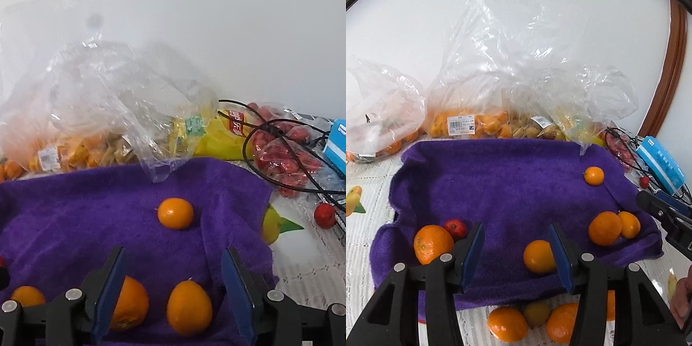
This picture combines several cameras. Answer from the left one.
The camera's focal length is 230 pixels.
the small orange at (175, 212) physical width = 4 cm
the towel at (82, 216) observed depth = 26 cm
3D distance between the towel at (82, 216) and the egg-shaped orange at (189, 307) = 18 cm
